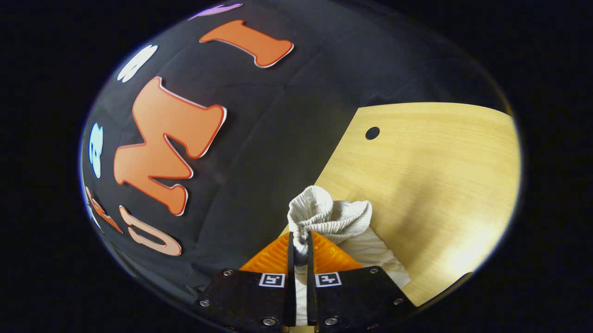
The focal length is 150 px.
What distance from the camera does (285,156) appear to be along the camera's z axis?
40.9cm

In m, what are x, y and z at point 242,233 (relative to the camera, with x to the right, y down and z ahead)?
(-0.191, 0.250, 0.444)

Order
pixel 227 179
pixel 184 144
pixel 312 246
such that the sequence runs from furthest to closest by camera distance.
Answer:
pixel 227 179 > pixel 184 144 > pixel 312 246

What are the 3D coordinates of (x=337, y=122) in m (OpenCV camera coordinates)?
(0.129, -0.173, 0.442)

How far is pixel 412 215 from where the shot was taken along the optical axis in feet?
0.491

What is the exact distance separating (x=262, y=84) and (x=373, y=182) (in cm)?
36.0

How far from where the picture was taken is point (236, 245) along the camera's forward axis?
0.452 meters

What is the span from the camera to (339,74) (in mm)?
382

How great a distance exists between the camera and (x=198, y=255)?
0.406 meters

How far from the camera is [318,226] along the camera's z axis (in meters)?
0.130

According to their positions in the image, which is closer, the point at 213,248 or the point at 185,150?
the point at 185,150

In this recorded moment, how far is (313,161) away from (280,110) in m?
0.200

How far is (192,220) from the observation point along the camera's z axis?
35.4 cm

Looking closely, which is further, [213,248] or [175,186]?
[213,248]

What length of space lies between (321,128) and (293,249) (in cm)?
39.9

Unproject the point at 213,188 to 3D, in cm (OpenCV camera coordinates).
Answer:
(-22.7, 5.8, 35.3)

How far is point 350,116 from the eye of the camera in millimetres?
461

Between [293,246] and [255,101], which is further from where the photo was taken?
[255,101]

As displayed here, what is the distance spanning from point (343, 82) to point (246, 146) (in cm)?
39.3

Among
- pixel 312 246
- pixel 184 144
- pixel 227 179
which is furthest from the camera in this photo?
pixel 227 179

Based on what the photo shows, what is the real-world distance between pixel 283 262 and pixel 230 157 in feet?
1.087

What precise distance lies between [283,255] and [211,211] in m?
0.388

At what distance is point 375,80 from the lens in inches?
16.01
